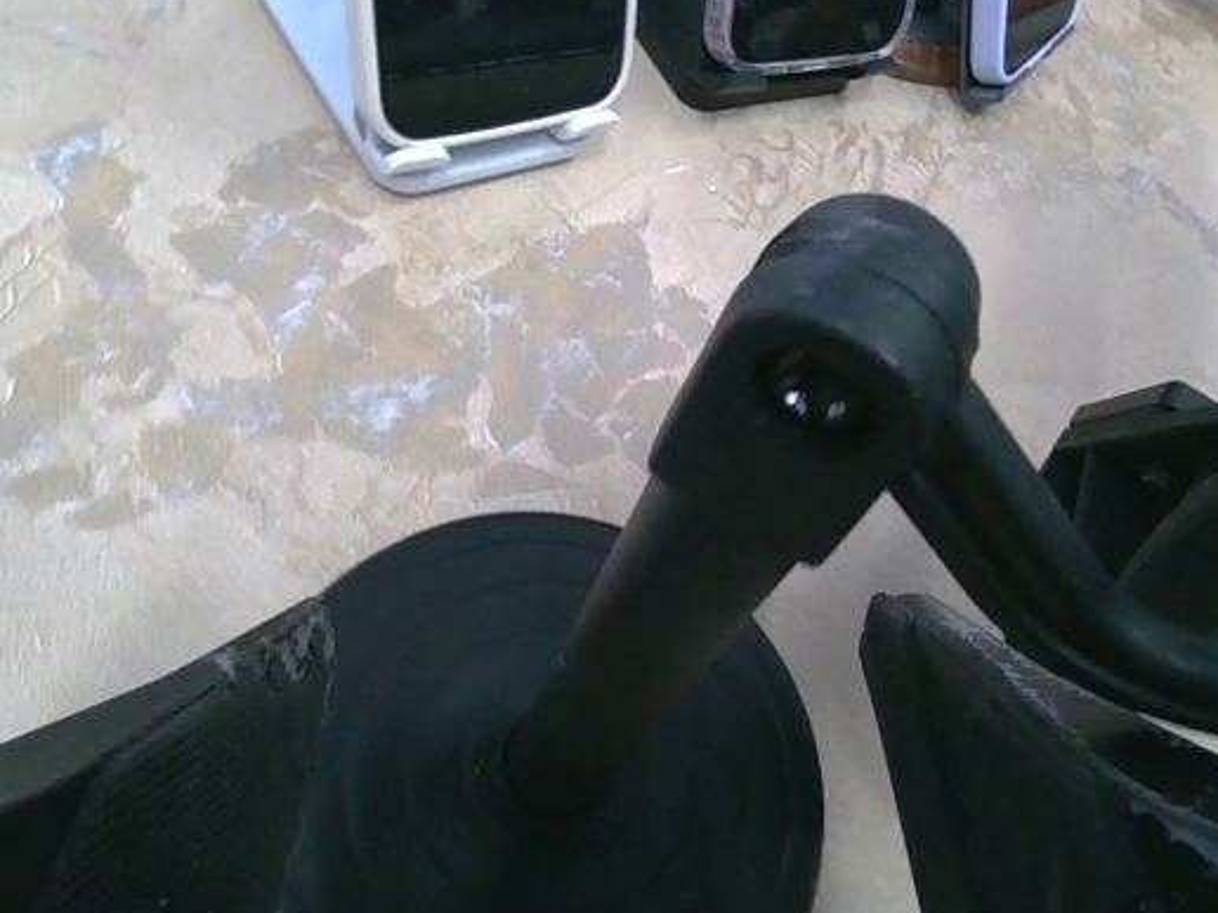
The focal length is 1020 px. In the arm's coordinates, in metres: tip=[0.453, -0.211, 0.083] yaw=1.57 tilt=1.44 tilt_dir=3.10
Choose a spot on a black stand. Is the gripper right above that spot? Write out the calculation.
Black stand: at (560, 850)
Going straight down, the gripper lands at: (623, 619)
Error right in the image ≈ 0.001 m
Error up in the image ≈ -0.022 m
Image right, in the arm's axes = (cos(yaw), sin(yaw)) = (cos(1.57), sin(1.57)) = (0.001, 1.000)
Image up, in the arm's axes = (-sin(yaw), cos(yaw)) = (-1.000, 0.001)
Move = error right × image right + error up × image up = 0.001 × (0.001, 1.000) + (-0.022) × (-1.000, 0.001) = (0.022, 0.001) m
Goal = tip + move = (0.453, -0.211) + (0.022, 0.001) = (0.475, -0.210) m
Length of the move = √(0.022² + 0.001²) = 0.022 m
Lined up (within 0.02 m)? 0.022 ≥ 0.02, so no
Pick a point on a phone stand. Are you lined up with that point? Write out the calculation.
Phone stand: at (706, 83)
Going straight down, the gripper lands at: (623, 619)
Error right in the image ≈ 0.032 m
Error up in the image ≈ 0.202 m
Image right, in the arm's axes = (cos(yaw), sin(yaw)) = (cos(1.57), sin(1.57)) = (0.001, 1.000)
Image up, in the arm's axes = (-sin(yaw), cos(yaw)) = (-1.000, 0.001)
Move = error right × image right + error up × image up = 0.032 × (0.001, 1.000) + 0.202 × (-1.000, 0.001) = (-0.202, 0.032) m
Goal = tip + move = (0.453, -0.211) + (-0.202, 0.032) = (0.251, -0.179) m
Length of the move = √((-0.202)² + 0.032²) = 0.205 m
Lined up (within 0.02 m)? 0.205 ≥ 0.02, so no
